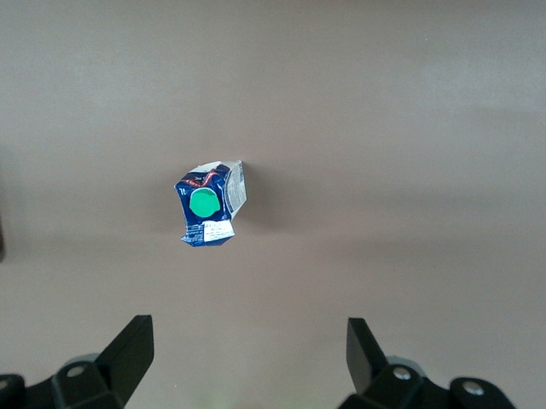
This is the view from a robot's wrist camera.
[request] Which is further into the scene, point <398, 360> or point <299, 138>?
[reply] Point <398, 360>.
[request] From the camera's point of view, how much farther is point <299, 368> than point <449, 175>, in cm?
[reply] About 9.1 centimetres.
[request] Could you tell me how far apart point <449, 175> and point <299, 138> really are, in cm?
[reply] About 26.3 centimetres.
